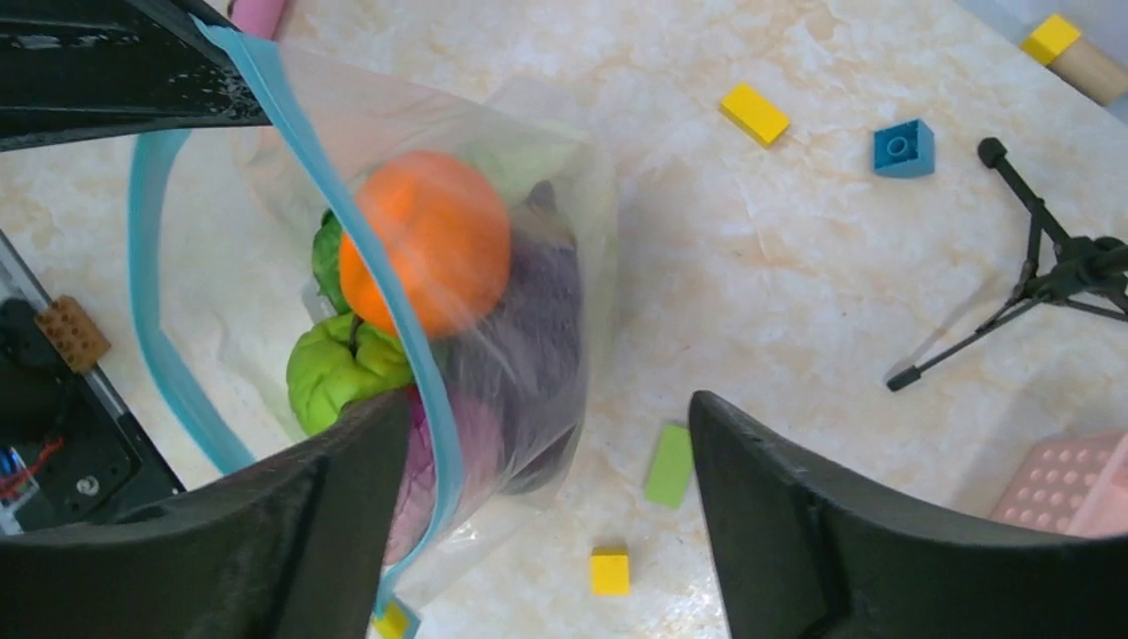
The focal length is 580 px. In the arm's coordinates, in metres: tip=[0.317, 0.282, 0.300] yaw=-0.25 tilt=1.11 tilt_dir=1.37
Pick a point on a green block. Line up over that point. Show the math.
Green block: at (671, 469)
Where the gripper would land: (593, 443)
Error right in the picture ≈ 0.054 m
Error up in the picture ≈ -0.018 m
Picture right, in the arm's axes = (cos(yaw), sin(yaw)) = (cos(-0.25), sin(-0.25)) = (0.969, -0.247)
Picture up, in the arm's axes = (-sin(yaw), cos(yaw)) = (0.247, 0.969)
Move = error right × picture right + error up × picture up = 0.054 × (0.969, -0.247) + (-0.018) × (0.247, 0.969) = (0.048, -0.031) m
New position = tip + move = (0.317, 0.282) + (0.048, -0.031) = (0.365, 0.251) m
Distance to move = √(0.048² + (-0.031)²) = 0.057 m
Lined up to begin with (within 0.02 m)? 0.057 ≥ 0.02, so no
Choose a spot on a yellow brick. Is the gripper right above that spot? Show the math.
Yellow brick: at (753, 113)
Where the gripper would land: (593, 443)
Error right in the picture ≈ 0.126 m
Error up in the picture ≈ 0.244 m
Picture right, in the arm's axes = (cos(yaw), sin(yaw)) = (cos(-0.25), sin(-0.25)) = (0.969, -0.247)
Picture up, in the arm's axes = (-sin(yaw), cos(yaw)) = (0.247, 0.969)
Move = error right × picture right + error up × picture up = 0.126 × (0.969, -0.247) + 0.244 × (0.247, 0.969) = (0.182, 0.205) m
New position = tip + move = (0.317, 0.282) + (0.182, 0.205) = (0.499, 0.487) m
Distance to move = √(0.182² + 0.205²) = 0.274 m
Lined up (within 0.02 m)? 0.274 ≥ 0.02, so no
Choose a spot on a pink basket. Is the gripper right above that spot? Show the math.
Pink basket: at (1067, 491)
Where the gripper would land: (593, 443)
Error right in the picture ≈ 0.275 m
Error up in the picture ≈ -0.031 m
Picture right, in the arm's axes = (cos(yaw), sin(yaw)) = (cos(-0.25), sin(-0.25)) = (0.969, -0.247)
Picture up, in the arm's axes = (-sin(yaw), cos(yaw)) = (0.247, 0.969)
Move = error right × picture right + error up × picture up = 0.275 × (0.969, -0.247) + (-0.031) × (0.247, 0.969) = (0.259, -0.098) m
New position = tip + move = (0.317, 0.282) + (0.259, -0.098) = (0.576, 0.184) m
Distance to move = √(0.259² + (-0.098)²) = 0.277 m
Lined up (within 0.02 m)? 0.277 ≥ 0.02, so no
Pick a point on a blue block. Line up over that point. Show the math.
Blue block: at (902, 143)
Where the gripper would land: (593, 443)
Error right in the picture ≈ 0.228 m
Error up in the picture ≈ 0.210 m
Picture right, in the arm's axes = (cos(yaw), sin(yaw)) = (cos(-0.25), sin(-0.25)) = (0.969, -0.247)
Picture up, in the arm's axes = (-sin(yaw), cos(yaw)) = (0.247, 0.969)
Move = error right × picture right + error up × picture up = 0.228 × (0.969, -0.247) + 0.210 × (0.247, 0.969) = (0.273, 0.147) m
New position = tip + move = (0.317, 0.282) + (0.273, 0.147) = (0.590, 0.429) m
Distance to move = √(0.273² + 0.147²) = 0.310 m
Lined up to begin with (within 0.02 m)? 0.310 ≥ 0.02, so no
